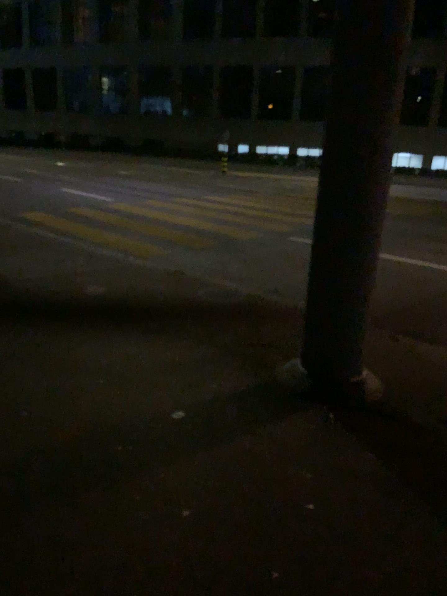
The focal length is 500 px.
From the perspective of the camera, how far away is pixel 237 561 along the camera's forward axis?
1817 mm

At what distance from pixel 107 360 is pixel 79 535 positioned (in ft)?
5.45

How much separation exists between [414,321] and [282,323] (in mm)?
1391

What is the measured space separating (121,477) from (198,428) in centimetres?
55

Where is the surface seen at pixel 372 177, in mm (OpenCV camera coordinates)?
(813, -621, 2717)

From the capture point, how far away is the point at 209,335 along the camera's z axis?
13.2 ft

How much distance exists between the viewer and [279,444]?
2.56 metres

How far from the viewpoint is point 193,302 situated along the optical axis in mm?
4805

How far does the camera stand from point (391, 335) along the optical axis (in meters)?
4.32

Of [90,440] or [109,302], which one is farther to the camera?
[109,302]

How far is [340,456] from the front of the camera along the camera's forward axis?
2465 mm

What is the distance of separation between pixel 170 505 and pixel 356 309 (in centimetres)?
155

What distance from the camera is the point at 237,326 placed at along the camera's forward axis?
425 cm

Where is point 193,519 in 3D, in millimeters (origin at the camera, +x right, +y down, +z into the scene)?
(-118, 918, 2020)

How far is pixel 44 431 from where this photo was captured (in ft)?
8.53

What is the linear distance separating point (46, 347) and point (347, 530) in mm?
2532

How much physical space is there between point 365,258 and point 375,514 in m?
1.38

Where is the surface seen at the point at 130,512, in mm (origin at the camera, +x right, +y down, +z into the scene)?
(-376, 901, 2045)

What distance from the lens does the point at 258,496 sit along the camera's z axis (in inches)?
85.7
